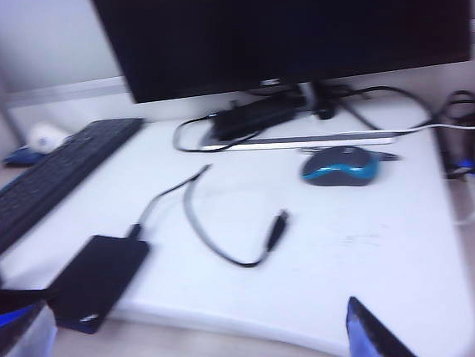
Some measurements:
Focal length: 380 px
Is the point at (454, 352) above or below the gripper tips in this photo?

below

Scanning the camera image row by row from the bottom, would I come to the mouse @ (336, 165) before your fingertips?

no

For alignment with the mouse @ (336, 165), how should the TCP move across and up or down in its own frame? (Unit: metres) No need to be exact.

right: 0.12 metres, down: 0.17 metres

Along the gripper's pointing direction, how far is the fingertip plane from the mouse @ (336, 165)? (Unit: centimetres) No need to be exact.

33 centimetres

